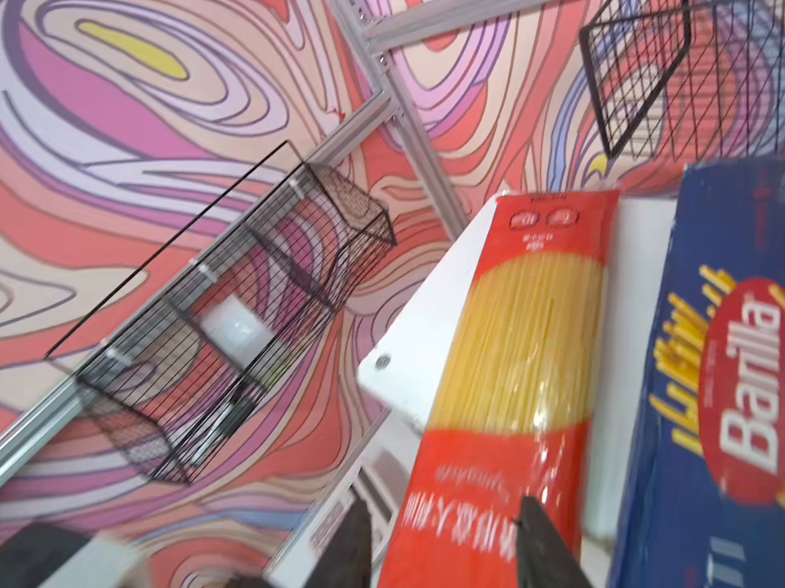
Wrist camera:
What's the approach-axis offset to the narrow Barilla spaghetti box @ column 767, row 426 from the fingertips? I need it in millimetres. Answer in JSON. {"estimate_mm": 37}
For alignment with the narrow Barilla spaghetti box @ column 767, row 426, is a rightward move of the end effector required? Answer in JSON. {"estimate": true}
